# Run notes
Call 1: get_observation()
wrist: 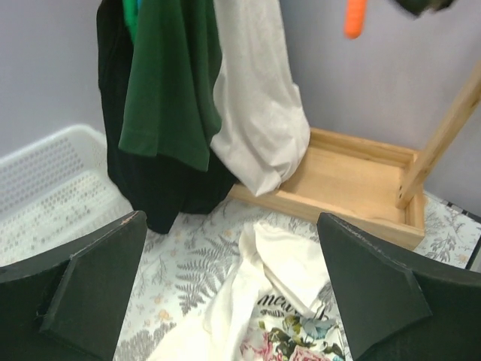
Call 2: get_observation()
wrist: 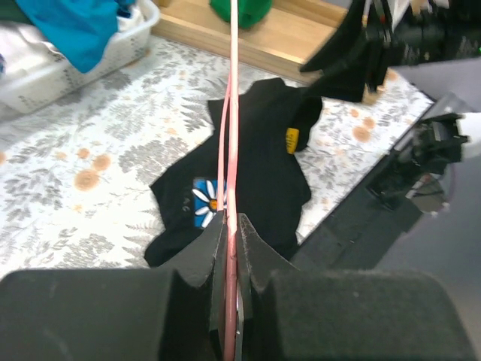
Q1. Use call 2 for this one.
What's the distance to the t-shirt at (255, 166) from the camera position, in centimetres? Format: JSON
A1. {"value_cm": 47.5}

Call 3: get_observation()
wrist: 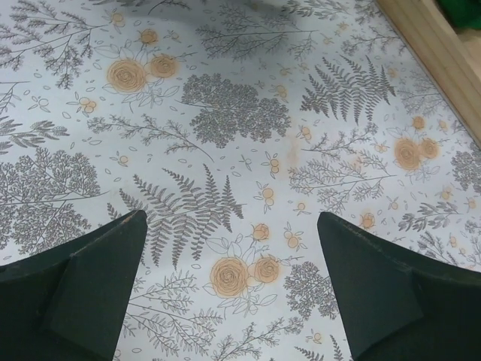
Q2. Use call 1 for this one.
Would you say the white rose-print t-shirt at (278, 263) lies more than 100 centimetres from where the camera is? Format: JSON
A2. {"value": false}

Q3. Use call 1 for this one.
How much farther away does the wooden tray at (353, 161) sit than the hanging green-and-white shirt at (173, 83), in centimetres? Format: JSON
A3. {"value_cm": 37.8}

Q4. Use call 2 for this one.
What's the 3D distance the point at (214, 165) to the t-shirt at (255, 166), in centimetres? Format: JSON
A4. {"value_cm": 7.2}

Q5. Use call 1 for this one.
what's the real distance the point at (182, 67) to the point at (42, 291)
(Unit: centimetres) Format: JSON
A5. {"value_cm": 28.6}

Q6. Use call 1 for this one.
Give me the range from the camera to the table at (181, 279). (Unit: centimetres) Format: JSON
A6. {"value_cm": 51.1}

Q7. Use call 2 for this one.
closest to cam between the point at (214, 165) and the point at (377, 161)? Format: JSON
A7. {"value": "point at (214, 165)"}

